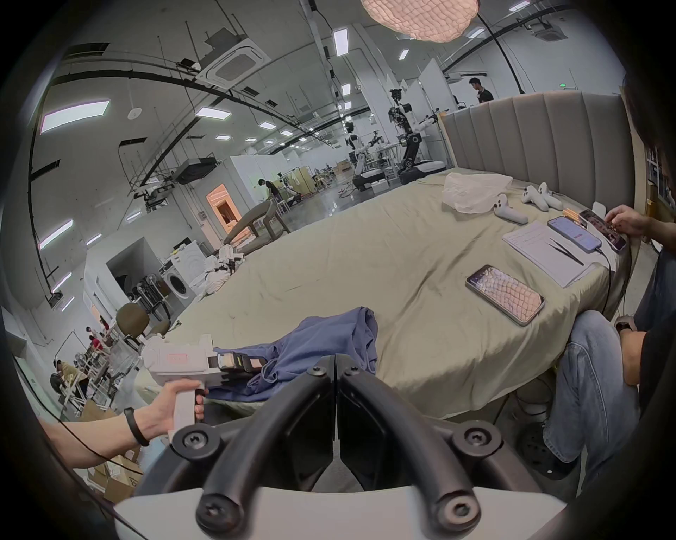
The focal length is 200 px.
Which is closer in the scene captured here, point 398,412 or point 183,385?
point 398,412

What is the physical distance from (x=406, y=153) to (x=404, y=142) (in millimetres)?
165

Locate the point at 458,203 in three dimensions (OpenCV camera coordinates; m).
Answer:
(0.380, -0.212, 0.540)

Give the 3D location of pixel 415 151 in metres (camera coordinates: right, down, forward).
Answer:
(1.083, -1.671, 2.357)

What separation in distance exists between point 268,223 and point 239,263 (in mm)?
509

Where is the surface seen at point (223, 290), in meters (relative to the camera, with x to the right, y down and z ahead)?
(-0.619, 0.107, 0.966)

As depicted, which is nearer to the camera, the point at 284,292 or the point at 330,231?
the point at 284,292

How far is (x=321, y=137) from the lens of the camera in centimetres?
658.7

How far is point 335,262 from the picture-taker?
2.128ft

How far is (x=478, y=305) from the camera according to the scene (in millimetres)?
284

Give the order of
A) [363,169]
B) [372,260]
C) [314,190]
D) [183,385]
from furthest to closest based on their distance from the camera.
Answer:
[314,190] → [363,169] → [372,260] → [183,385]

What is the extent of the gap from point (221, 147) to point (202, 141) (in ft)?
2.77

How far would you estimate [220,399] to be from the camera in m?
0.32

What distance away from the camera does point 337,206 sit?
4.04m

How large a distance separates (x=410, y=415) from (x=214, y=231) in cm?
881.6

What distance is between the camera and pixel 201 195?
6412 millimetres

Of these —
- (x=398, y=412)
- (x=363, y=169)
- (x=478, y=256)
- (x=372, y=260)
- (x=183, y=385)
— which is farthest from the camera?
(x=363, y=169)

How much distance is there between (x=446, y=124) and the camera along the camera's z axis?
0.88 m

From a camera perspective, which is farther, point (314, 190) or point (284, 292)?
point (314, 190)

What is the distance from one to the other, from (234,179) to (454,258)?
791.5 centimetres

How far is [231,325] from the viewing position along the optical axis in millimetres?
593

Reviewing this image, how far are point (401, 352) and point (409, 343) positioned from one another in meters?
0.02

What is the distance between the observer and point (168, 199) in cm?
578.1
